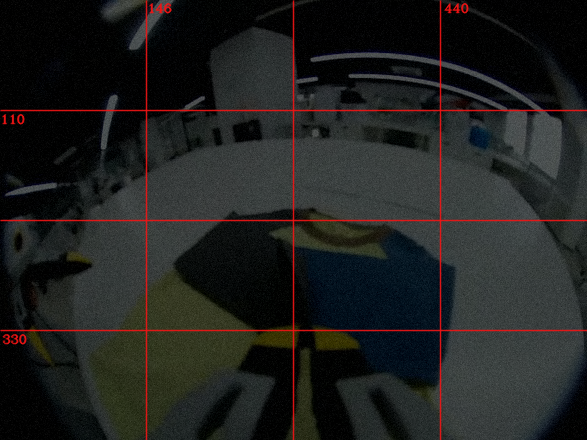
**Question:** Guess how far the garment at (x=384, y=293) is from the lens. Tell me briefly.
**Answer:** The depth of the garment at (x=384, y=293) is 0.177 m.

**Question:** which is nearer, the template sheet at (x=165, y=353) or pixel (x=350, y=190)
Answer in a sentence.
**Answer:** Looking at the template sheet at (x=165, y=353) and pixel (x=350, y=190), what sits nearer the lens is the template sheet at (x=165, y=353).

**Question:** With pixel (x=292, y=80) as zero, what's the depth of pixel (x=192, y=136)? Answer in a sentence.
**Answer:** Pixel (x=192, y=136) is more remote from the camera than pixel (x=292, y=80) by 2.125 m.

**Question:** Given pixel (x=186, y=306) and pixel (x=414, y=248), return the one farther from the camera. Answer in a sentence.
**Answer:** Measured from the camera, the farther of pixel (x=186, y=306) and pixel (x=414, y=248) is pixel (x=414, y=248).

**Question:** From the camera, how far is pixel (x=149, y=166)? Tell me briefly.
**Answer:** Along the camera's viewing axis, pixel (x=149, y=166) is 3.800 m out.

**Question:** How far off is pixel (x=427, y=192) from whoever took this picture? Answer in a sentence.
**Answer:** Seen from the camera, pixel (x=427, y=192) lies at a depth of 0.362 m.

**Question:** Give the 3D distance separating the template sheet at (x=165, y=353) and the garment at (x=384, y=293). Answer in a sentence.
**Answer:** The Euclidean distance from the template sheet at (x=165, y=353) to the garment at (x=384, y=293) measures 0.238 m.

